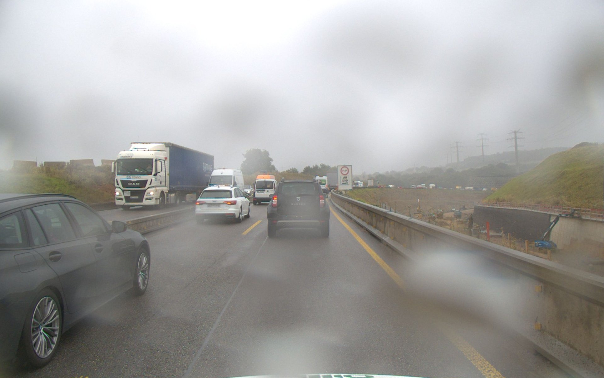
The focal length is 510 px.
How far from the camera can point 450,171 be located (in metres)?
7.63

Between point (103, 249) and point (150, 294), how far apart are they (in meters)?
1.67

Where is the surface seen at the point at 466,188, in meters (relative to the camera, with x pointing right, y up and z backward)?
(2.38, -0.04, -7.56)

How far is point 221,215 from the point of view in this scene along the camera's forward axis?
1927 cm

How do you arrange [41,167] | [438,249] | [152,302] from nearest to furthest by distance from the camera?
[152,302] < [438,249] < [41,167]

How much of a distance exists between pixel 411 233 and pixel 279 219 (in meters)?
5.50

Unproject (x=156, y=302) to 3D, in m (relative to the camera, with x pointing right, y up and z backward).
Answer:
(-2.03, -1.49, -6.85)

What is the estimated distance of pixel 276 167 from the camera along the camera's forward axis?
45.9 ft

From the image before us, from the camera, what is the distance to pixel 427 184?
29.5ft

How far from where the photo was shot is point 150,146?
32.9 metres

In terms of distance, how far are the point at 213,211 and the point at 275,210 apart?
5.90 m

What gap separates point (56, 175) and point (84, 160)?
1429 centimetres

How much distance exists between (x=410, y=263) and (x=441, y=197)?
4.38ft

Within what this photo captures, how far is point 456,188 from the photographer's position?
9030 mm

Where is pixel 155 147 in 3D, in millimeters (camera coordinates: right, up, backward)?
(-9768, 2381, -32723)

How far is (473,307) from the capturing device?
6198 mm

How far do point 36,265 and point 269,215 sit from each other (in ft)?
32.2

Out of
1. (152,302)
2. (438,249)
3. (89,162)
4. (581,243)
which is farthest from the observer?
(581,243)

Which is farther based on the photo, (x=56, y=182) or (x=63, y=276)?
(x=56, y=182)

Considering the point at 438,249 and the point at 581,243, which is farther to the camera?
the point at 581,243

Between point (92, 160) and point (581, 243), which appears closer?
point (92, 160)

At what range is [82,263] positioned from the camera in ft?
16.9

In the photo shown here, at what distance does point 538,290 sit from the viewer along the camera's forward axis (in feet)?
15.5
